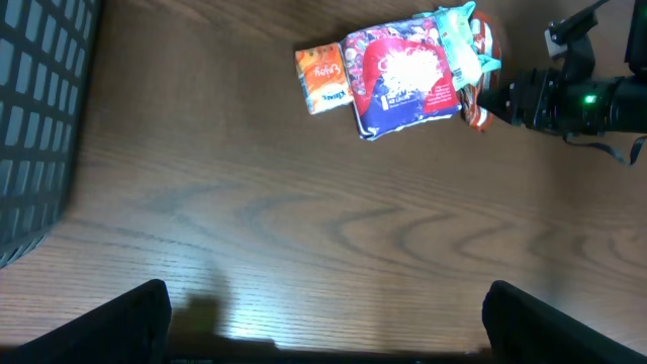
How far laterally do the gripper fingers have to travel to be aligned with the orange packet at [319, 61]?
7 mm to the left
Robot self-check: advance 830 mm in gripper direction; still short of the orange packet at [319, 61]?
a. Yes b. No
b.
Which direction along the image's vertical axis must the gripper shift to point at the orange packet at [319, 61]?
a. up b. down
a.
